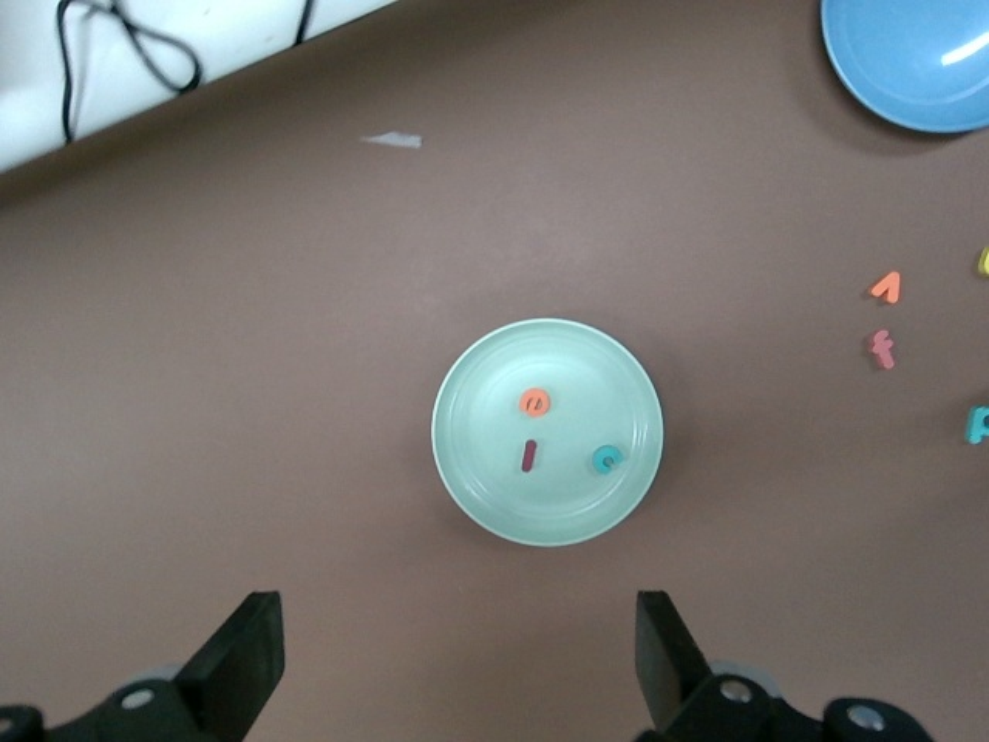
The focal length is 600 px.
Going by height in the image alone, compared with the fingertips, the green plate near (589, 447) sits higher.
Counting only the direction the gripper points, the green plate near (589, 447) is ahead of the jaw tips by 36.4 centimeters.
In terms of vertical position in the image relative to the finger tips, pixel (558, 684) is further down.
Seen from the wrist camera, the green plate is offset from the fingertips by 8.9 centimeters right.
